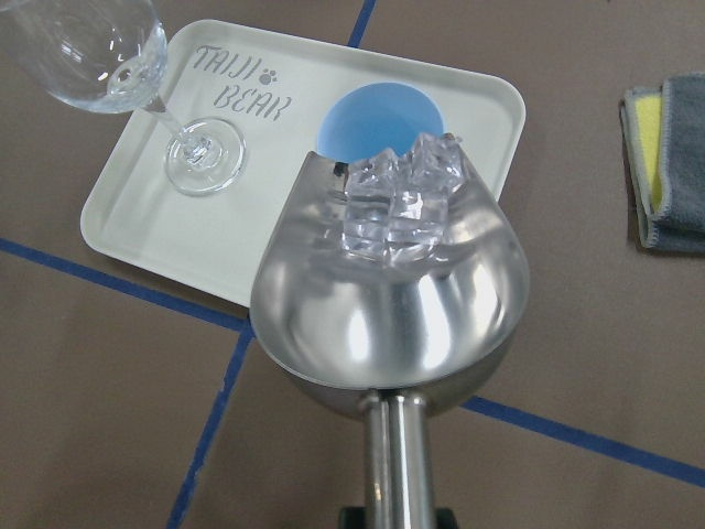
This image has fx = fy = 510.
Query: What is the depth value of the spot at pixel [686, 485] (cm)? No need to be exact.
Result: 29 cm or so.
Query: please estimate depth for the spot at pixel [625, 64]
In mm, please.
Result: 371 mm, roughly.
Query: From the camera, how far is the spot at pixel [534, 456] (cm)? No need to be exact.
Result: The depth is 31 cm.
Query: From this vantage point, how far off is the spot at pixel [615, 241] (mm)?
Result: The depth is 337 mm.
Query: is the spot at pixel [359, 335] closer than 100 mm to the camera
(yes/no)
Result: No
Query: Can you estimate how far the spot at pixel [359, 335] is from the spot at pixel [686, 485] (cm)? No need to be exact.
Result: roughly 25 cm
